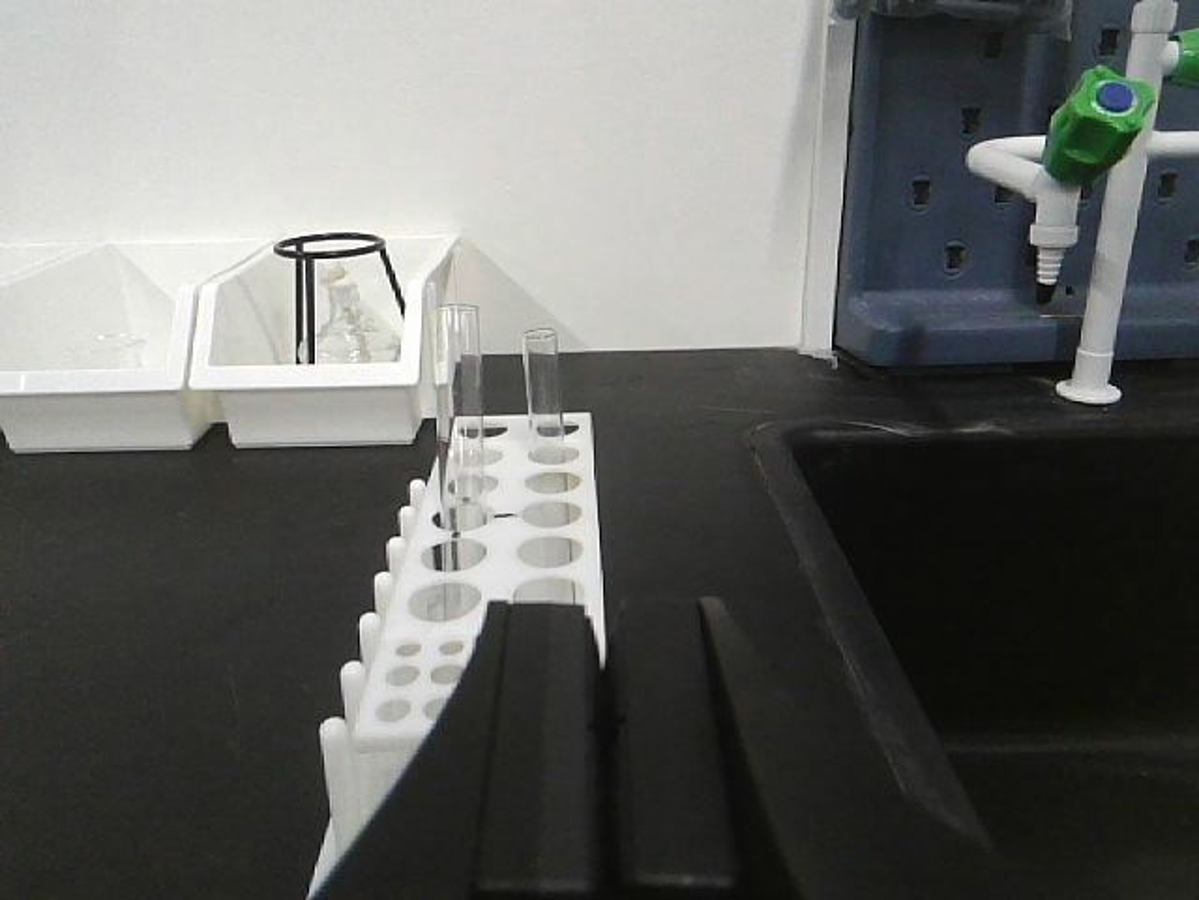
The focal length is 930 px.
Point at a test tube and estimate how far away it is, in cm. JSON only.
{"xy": [544, 392], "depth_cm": 38.8}
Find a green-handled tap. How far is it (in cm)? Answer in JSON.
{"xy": [1096, 122], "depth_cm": 45.4}
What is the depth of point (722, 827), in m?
0.078
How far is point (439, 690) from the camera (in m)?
0.258
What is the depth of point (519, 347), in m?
0.858
